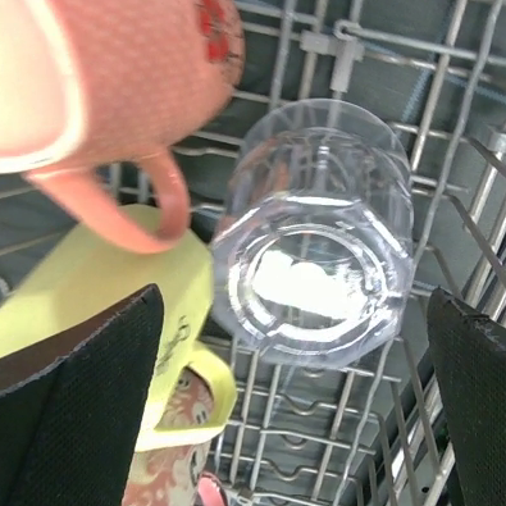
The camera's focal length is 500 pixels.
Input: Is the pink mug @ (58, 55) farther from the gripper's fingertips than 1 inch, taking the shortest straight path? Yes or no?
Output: Yes.
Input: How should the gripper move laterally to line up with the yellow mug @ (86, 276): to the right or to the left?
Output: Left.
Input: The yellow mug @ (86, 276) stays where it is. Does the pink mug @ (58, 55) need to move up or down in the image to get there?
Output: Down.
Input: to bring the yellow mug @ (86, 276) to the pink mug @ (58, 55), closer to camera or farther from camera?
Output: Closer.
